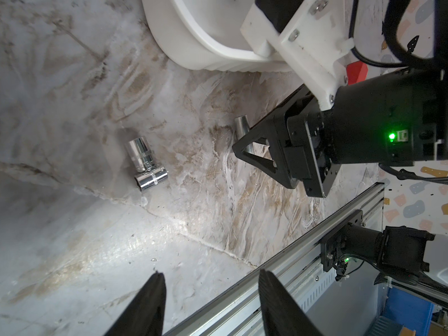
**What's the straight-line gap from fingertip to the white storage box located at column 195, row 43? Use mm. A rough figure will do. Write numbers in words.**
One hundred forty millimetres

